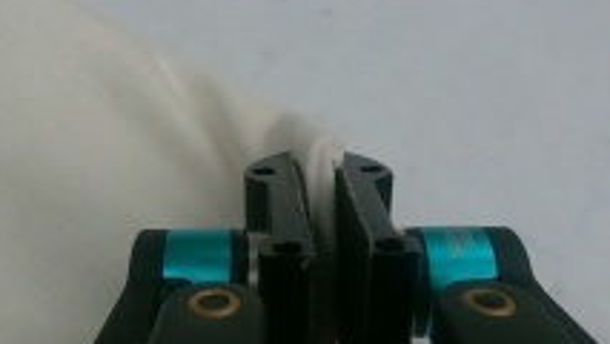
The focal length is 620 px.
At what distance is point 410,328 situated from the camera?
0.272ft

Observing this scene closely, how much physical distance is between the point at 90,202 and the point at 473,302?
0.241 ft

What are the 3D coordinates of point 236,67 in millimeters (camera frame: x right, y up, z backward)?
(-17, 25, -153)

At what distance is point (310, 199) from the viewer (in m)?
0.113

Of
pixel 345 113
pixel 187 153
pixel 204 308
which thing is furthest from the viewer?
pixel 345 113

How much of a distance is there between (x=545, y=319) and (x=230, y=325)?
0.035 metres

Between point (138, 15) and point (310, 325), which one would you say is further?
point (138, 15)

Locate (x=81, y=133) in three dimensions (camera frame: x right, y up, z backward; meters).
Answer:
(-0.046, 0.008, -0.124)

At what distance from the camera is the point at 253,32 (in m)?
0.159

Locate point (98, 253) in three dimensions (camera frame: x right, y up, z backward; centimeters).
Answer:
(-3.7, -1.5, -10.9)

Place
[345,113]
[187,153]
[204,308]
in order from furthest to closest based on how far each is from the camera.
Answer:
[345,113] → [187,153] → [204,308]

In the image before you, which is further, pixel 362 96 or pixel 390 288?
pixel 362 96

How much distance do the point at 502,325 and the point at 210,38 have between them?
0.109 metres

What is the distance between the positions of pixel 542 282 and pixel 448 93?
5.2cm

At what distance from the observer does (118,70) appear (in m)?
0.137

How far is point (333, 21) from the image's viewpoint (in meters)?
0.166

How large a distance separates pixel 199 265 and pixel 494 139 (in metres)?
0.097

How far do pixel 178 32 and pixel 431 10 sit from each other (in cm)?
6.9

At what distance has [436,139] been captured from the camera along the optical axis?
0.155 meters

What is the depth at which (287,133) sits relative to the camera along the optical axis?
0.442ft

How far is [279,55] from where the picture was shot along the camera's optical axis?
0.157 metres

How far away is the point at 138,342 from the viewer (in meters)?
0.073

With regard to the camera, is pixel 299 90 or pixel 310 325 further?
pixel 299 90
